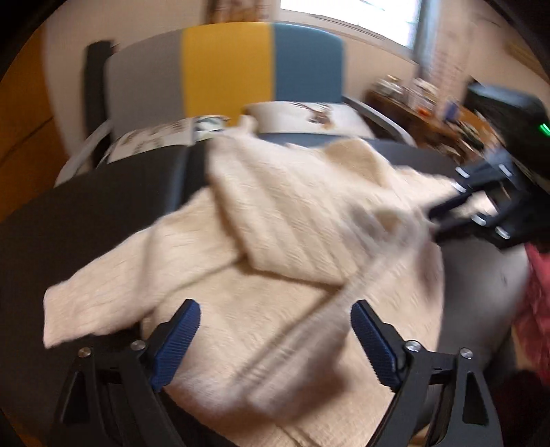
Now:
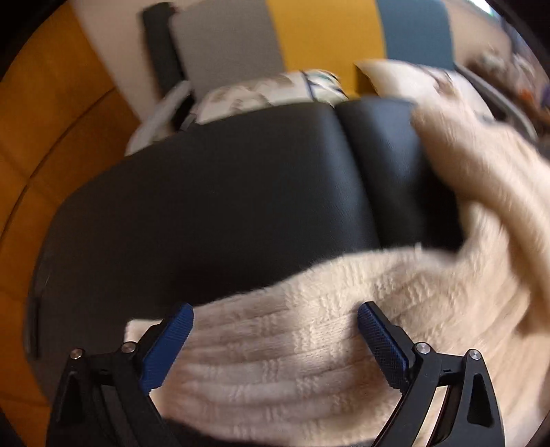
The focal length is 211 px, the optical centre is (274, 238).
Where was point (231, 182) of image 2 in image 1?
[107, 204]
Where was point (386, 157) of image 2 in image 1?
[197, 180]
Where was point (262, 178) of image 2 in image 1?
[122, 201]
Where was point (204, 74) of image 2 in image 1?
[123, 116]
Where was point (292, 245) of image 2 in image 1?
[125, 233]
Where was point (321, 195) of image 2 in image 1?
[147, 207]
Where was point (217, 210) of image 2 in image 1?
[97, 220]
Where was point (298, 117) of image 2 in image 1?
[156, 160]
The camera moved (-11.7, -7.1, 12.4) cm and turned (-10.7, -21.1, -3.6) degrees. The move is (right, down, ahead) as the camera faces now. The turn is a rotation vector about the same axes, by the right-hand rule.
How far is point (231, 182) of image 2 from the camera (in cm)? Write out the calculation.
In image 1: (107, 204)
Lens distortion: too large to triangulate
Depth ≈ 21.2 cm
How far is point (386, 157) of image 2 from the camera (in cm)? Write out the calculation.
In image 1: (197, 180)
Lens distortion: too large to triangulate
Depth ≈ 18.7 cm
